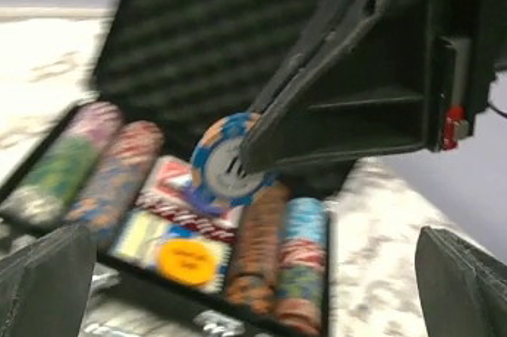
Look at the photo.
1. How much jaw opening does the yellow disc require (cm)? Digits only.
4.7
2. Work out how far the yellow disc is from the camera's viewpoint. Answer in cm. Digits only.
47.1
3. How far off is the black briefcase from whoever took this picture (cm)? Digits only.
56.9
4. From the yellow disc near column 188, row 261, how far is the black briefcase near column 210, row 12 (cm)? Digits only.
25.1
